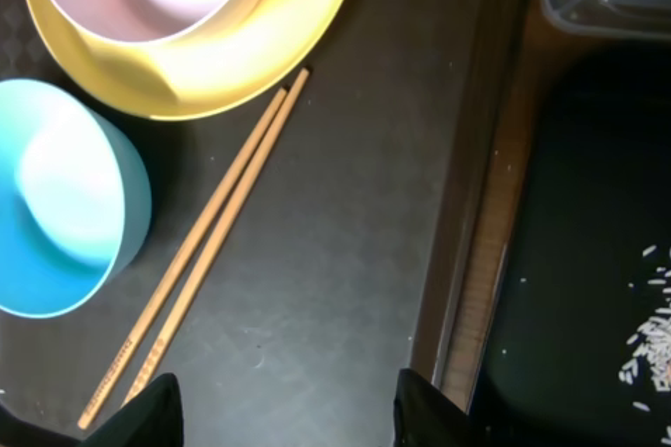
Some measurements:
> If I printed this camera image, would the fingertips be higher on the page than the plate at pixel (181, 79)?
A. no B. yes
A
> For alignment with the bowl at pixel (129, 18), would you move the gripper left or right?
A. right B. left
B
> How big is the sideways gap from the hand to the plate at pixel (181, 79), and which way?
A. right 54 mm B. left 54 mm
B
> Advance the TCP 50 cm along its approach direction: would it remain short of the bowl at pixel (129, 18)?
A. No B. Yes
A
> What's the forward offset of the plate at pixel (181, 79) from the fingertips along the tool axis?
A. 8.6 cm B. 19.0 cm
B
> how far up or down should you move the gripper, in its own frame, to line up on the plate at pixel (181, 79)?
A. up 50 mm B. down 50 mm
A
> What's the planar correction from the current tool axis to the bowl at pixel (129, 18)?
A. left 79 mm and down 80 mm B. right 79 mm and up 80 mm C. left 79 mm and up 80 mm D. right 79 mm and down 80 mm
C
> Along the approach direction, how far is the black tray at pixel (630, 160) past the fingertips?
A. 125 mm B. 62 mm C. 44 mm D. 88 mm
A
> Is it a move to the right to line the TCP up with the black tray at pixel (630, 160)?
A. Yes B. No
A
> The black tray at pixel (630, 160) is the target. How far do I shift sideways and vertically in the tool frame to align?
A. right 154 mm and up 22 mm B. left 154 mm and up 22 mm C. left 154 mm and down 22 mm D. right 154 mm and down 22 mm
A
